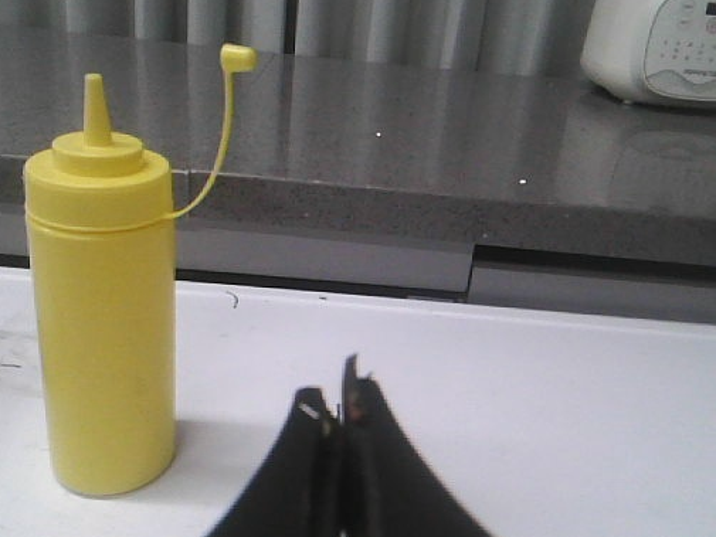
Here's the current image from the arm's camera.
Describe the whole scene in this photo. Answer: A yellow squeeze bottle with a pointed nozzle and a tethered cap stands on a white surface at the left. Behind it is a dark, glossy speckled counter with part of a white appliance at the upper right. The dark tips of a gripper reach in from the bottom edge.
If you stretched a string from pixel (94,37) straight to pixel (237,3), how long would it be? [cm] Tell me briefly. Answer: Straight-line distance, pixel (94,37) to pixel (237,3): 22.4 centimetres.
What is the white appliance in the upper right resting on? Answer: It is resting on the dark, speckled countertop.
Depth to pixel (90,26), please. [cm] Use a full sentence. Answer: From where the picture was taken, pixel (90,26) is about 106.4 centimetres away.
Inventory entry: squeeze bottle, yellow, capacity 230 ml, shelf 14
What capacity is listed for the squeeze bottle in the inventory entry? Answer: 230 ml
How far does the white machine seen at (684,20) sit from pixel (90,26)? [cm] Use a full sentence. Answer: The vector from pixel (90,26) to the white machine seen at (684,20) has a length of 83.2 centimetres.
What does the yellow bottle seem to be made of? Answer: Plastic
